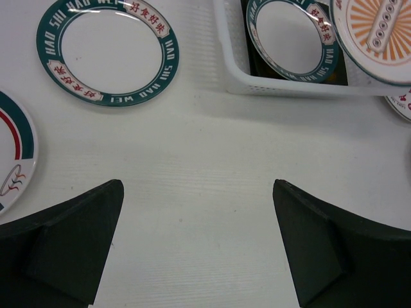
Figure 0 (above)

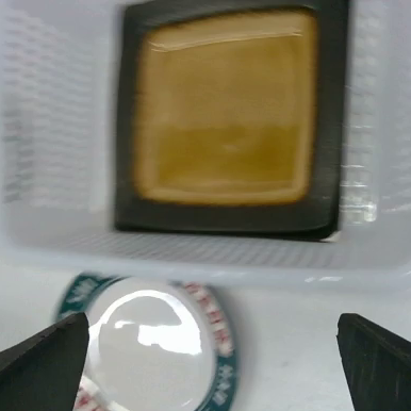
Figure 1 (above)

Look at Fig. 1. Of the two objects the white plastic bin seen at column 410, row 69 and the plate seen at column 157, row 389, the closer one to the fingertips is the white plastic bin.
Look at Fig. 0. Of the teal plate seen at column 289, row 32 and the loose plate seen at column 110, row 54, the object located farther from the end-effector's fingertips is the teal plate.
